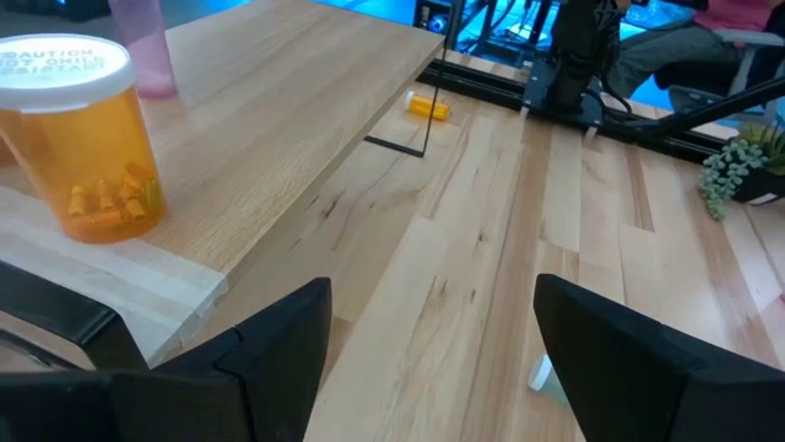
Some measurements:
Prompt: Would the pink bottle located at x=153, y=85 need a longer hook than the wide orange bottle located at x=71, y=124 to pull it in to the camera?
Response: yes

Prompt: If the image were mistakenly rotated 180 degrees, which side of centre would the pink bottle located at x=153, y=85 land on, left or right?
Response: right

